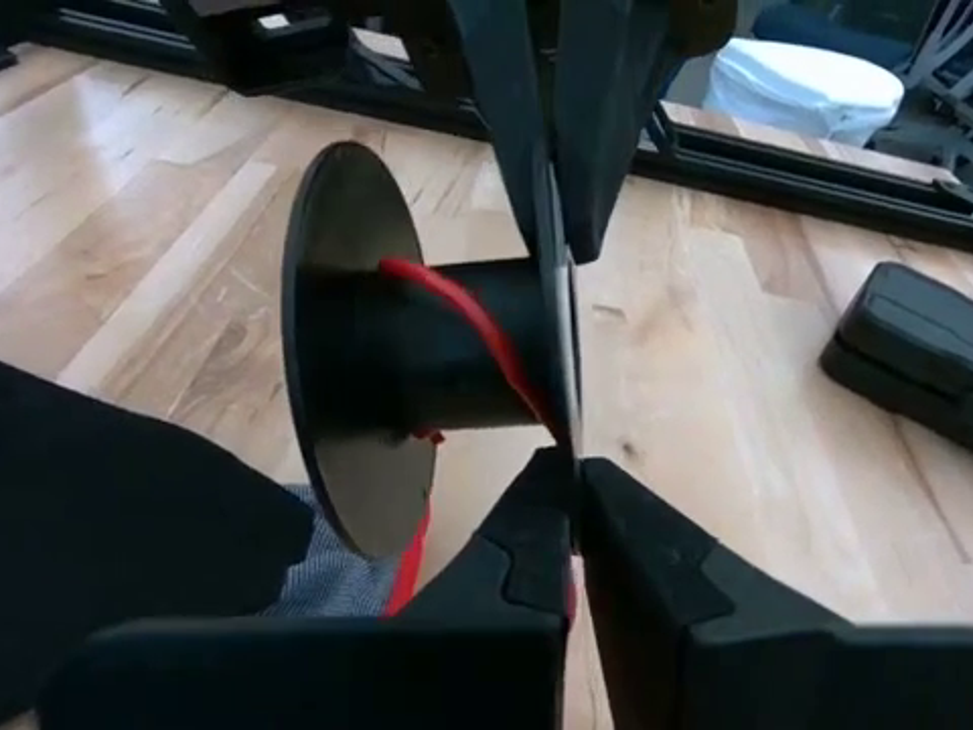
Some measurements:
If this photo were printed on thin paper, held up to a light and viewed from the back, on which side would the black glove be: left or right? Right.
Looking through the wrist camera, on which side of the gripper would you find the black glove: right or left? Left.
